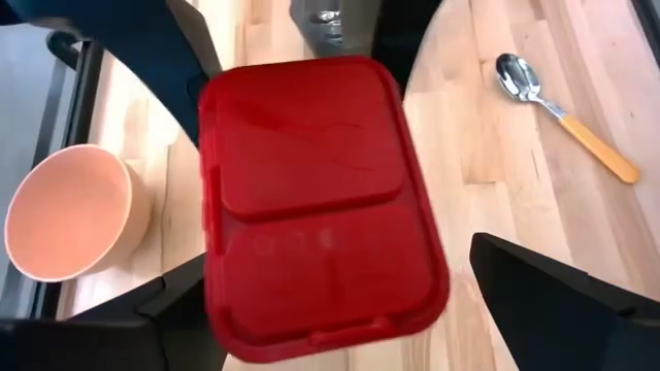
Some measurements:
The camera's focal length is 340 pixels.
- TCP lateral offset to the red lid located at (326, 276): 0.011 m left.
